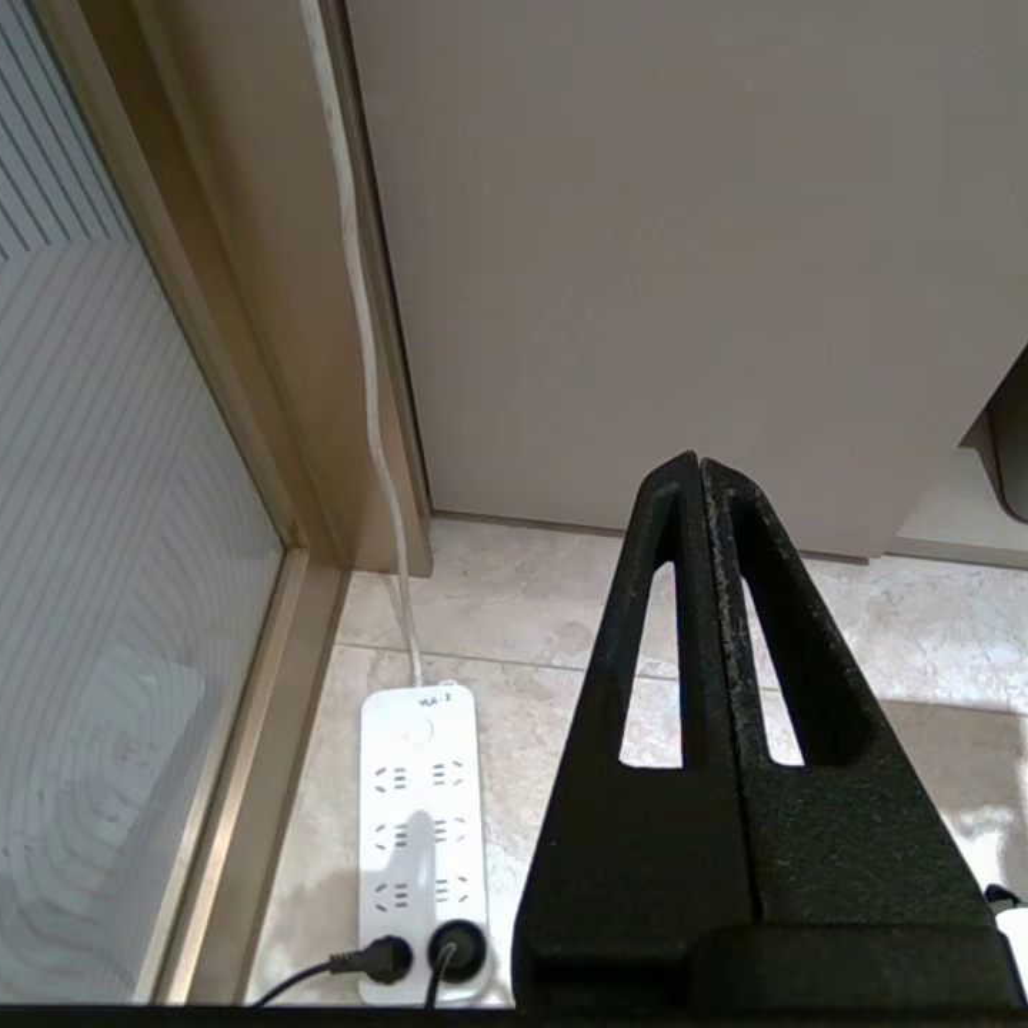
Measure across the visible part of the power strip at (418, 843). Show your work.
Real size ≈ 9.2 cm
Edges: (359, 843), (483, 843)
Size in the image = 483 − 359 = 124 px
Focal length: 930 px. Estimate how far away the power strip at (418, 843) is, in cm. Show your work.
Depth = focal length × real size ÷ size in the image = 930 × 9.2 ÷ 124 = 69.0 cm
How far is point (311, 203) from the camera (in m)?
0.471
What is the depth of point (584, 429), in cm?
70.4
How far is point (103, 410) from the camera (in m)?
0.412
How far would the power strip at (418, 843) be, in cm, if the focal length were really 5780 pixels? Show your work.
Depth = focal length × real size ÷ size in the image = 5780 × 9.2 ÷ 124 = 428.8 cm
